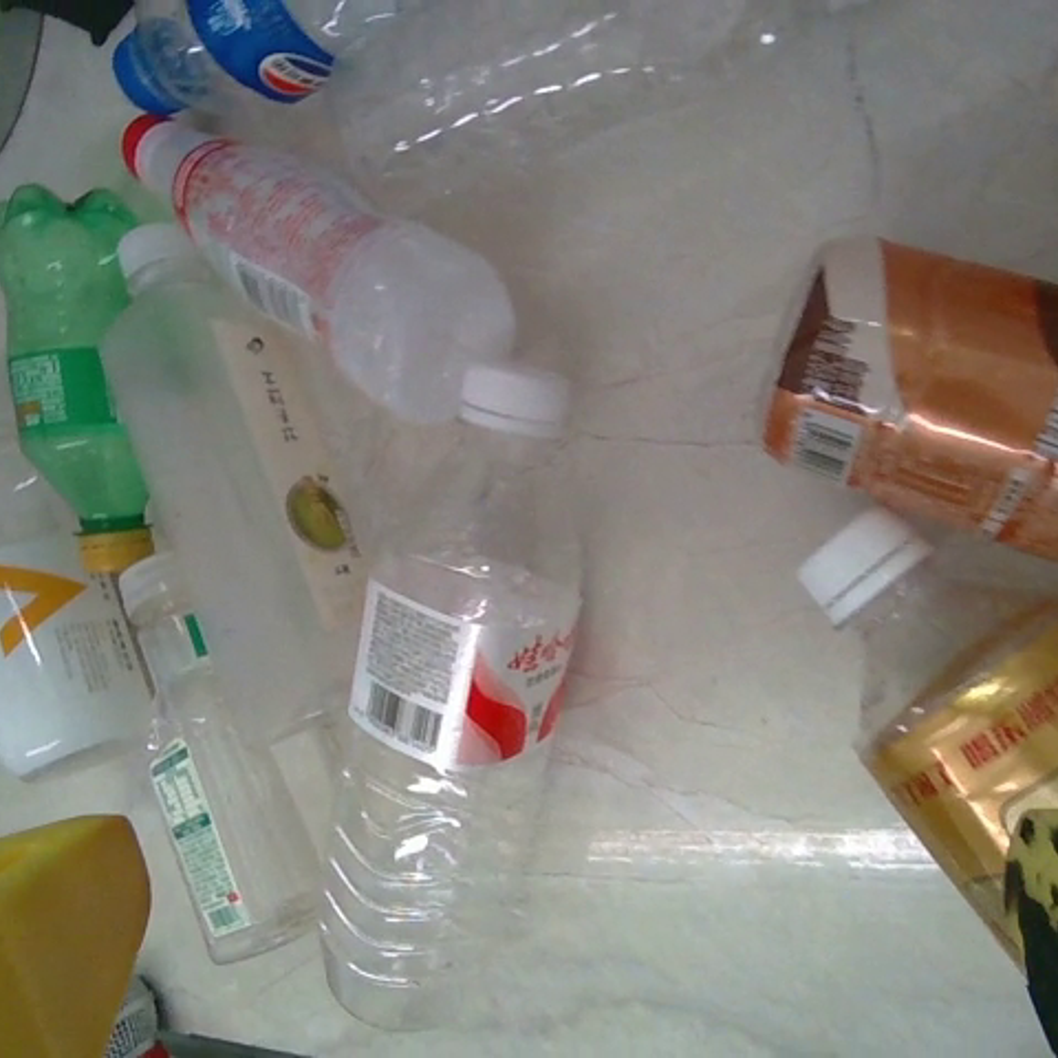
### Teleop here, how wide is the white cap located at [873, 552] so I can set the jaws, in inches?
Approximately 0.7 inches.

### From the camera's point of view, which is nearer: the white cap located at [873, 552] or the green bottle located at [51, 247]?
The white cap sits closer.

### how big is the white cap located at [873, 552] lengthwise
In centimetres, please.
That's around 2.8 centimetres.

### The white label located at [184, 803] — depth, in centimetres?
Estimated at 32.8 centimetres.

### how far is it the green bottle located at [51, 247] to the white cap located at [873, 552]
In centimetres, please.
Just about 33.5 centimetres.

